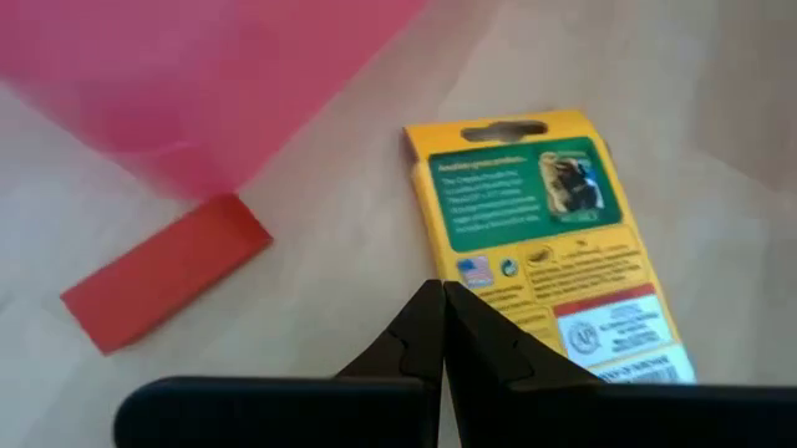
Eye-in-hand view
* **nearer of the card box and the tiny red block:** the tiny red block
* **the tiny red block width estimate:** 2.1 cm
